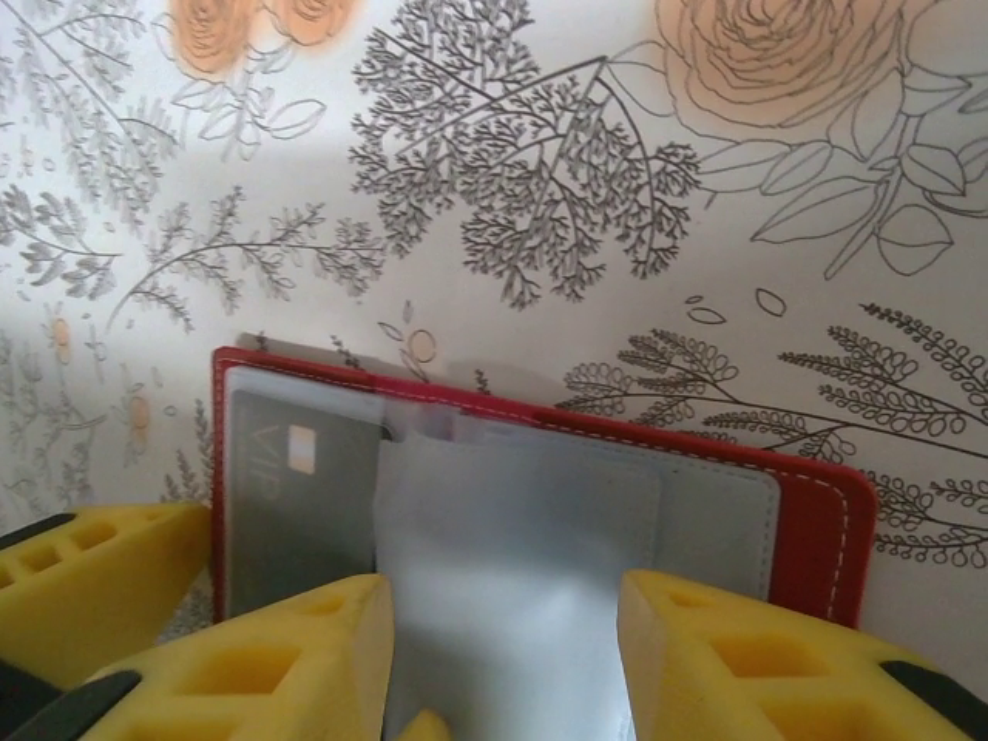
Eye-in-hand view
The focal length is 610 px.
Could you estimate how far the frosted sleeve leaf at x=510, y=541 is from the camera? 11.5 centimeters
